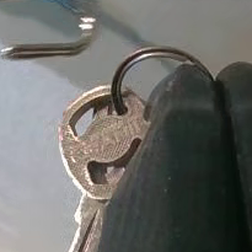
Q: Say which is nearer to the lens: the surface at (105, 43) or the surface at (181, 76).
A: The surface at (181, 76) is nearer.
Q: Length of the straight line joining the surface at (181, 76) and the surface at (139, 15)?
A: Close to 2.2 cm.
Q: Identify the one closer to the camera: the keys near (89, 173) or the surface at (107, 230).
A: The surface at (107, 230), I think.
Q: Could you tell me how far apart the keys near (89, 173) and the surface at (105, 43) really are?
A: The distance is about 3.4 cm.
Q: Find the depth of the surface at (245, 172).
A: It's 6.7 cm away.
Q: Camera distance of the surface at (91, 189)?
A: It's roughly 10.7 cm from the lens.
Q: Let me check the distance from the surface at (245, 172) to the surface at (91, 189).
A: I'd say 4.7 cm.
